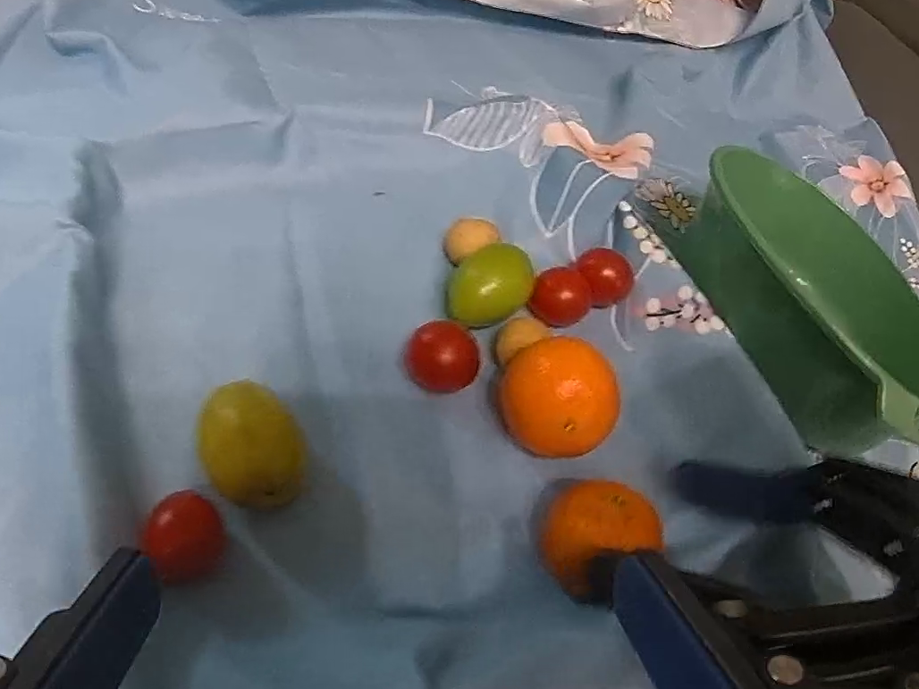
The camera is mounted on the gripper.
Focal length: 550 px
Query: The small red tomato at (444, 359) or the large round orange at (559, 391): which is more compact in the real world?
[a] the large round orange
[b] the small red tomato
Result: [b]
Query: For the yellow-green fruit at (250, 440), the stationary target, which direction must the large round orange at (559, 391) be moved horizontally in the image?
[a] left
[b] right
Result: [a]
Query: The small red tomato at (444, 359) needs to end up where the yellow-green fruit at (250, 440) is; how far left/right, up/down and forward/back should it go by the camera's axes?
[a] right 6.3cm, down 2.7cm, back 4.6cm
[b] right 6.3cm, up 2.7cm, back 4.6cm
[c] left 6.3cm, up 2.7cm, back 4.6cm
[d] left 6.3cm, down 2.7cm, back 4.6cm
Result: [d]
